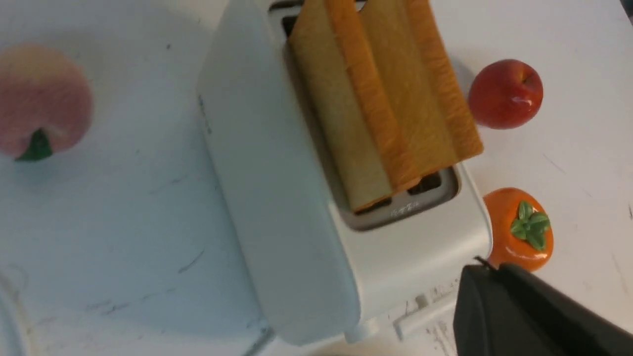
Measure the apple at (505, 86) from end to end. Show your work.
True size ≈ 7.8 cm
Opposite edges: (505, 59), (505, 128)
Apparent size = 128 - 59 = 69 px
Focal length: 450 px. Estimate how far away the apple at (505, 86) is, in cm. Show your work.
Distance from the camera = focal length * true size / apparent size = 450 * 7.8 / 69 = 50.9 cm
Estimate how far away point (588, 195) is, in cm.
61.6
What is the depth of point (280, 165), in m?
0.27
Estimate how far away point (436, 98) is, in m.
0.23
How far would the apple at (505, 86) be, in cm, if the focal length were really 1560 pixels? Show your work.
Distance from the camera = focal length * true size / apparent size = 1560 * 7.8 / 69 = 176.3 cm
